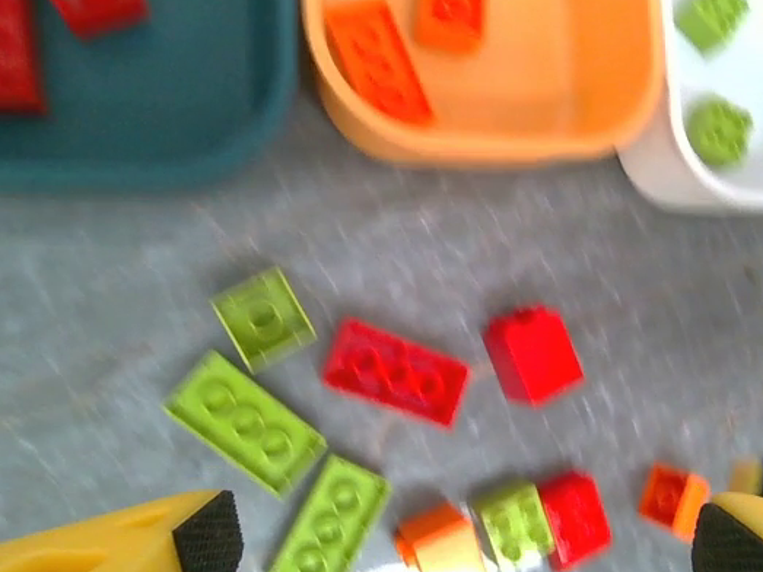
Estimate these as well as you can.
<question>Pushing a blind up over this picture from the bottom, which disappears first: the orange brick at pixel (441, 546) or the red brick at pixel (396, 371)?</question>
<answer>the orange brick</answer>
<question>If the photo is rotated 90 degrees clockwise, which ends up farther left: the red brick at pixel (396, 371) or the orange brick at pixel (441, 546)?</question>
<answer>the orange brick</answer>
